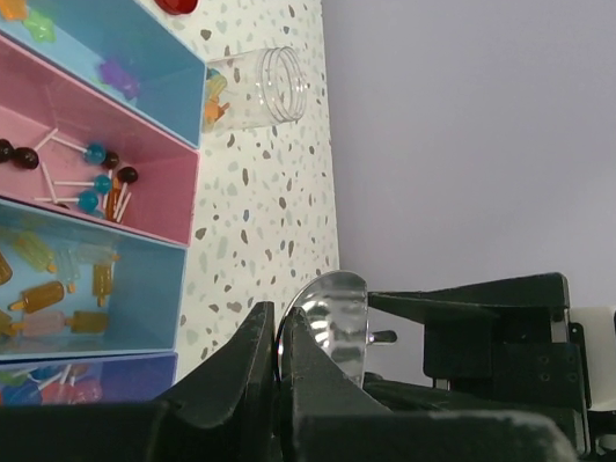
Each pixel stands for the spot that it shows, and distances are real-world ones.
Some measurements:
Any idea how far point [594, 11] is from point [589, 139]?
About 7.2 in
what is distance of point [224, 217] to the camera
About 19.5 in
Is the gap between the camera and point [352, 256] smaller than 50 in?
Yes
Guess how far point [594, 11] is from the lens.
About 25.8 in
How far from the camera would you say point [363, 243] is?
About 33.5 in
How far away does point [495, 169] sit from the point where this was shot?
About 29.2 in
